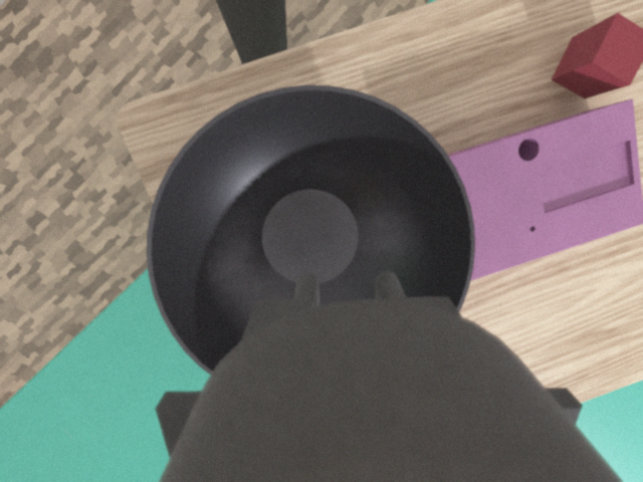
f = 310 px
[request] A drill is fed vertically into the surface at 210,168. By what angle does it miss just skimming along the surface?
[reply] ~25 degrees.
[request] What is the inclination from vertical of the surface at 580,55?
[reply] ~0 degrees.
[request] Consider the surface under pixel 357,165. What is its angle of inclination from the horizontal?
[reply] ~47 degrees.
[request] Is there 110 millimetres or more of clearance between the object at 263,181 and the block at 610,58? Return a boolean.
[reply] True
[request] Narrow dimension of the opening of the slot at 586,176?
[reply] ~39 millimetres.
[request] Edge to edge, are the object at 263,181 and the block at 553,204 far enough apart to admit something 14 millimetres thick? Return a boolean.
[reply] True
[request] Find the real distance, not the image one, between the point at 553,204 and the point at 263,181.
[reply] ~254 millimetres.
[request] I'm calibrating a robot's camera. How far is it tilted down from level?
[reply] ~79 degrees.
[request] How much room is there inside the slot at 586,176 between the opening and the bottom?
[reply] ~3 millimetres.
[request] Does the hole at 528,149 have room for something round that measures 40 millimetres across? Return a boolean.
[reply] False
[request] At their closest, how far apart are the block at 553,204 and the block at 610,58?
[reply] ~11 millimetres.
